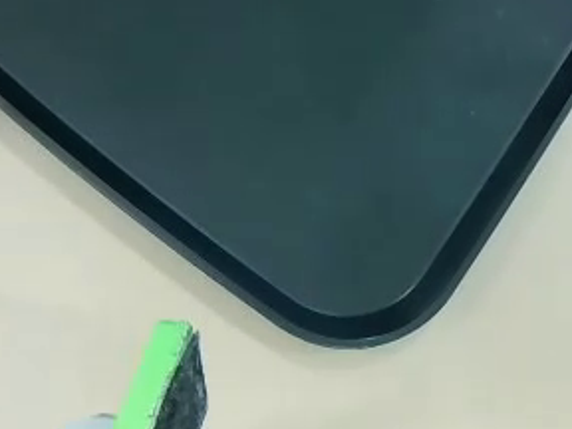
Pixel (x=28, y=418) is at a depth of 32.3 cm.
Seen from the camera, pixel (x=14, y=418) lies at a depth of 32.2 cm.
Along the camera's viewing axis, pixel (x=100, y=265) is 33.0 cm out.
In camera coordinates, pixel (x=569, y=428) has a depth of 35.5 cm.
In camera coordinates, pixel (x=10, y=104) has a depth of 31.3 cm.
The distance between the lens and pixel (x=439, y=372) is 34.9 cm.
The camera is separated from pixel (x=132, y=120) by 33.1 cm.
